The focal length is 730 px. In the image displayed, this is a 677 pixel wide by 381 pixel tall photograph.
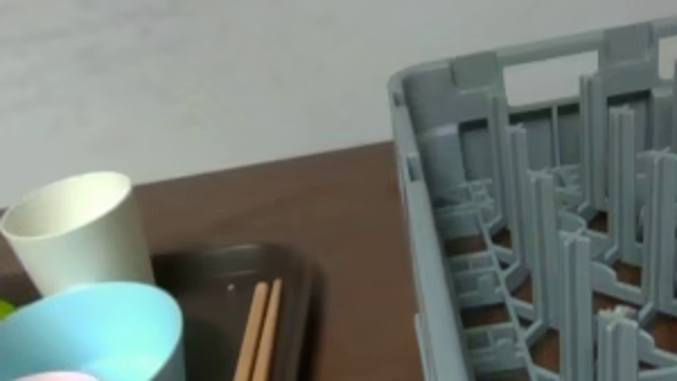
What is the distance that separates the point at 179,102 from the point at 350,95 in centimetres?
14.1

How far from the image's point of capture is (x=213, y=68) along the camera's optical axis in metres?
0.597

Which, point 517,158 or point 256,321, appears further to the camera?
point 517,158

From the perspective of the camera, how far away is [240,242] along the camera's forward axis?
49.9 centimetres

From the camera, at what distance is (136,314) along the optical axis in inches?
15.27

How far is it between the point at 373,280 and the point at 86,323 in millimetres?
164

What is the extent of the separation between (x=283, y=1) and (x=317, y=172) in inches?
5.27

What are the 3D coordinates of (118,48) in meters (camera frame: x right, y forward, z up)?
(-0.175, 0.592, 0.112)

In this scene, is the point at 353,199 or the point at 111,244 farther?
the point at 353,199

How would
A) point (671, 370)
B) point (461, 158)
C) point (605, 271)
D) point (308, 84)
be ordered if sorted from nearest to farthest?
point (671, 370) → point (605, 271) → point (461, 158) → point (308, 84)

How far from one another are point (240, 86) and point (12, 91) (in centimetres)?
19.0

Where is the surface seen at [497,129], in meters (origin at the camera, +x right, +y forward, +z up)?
(0.100, 0.467, 0.038)

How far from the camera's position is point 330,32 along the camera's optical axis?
58.3 centimetres

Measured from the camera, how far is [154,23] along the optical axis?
0.584 metres

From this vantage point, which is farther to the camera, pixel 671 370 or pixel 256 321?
pixel 256 321

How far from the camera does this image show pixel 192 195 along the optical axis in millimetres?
597

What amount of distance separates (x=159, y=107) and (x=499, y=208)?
1.001 ft

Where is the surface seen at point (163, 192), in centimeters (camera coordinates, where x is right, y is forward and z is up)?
(-14.6, 61.4, -0.3)

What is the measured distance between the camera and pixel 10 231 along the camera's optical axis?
1.321 feet

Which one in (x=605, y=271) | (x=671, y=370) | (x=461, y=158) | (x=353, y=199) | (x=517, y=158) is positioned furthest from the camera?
(x=353, y=199)

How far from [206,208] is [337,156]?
0.117 metres

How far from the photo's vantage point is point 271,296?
1.406 ft

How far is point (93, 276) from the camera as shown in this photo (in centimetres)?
39.6
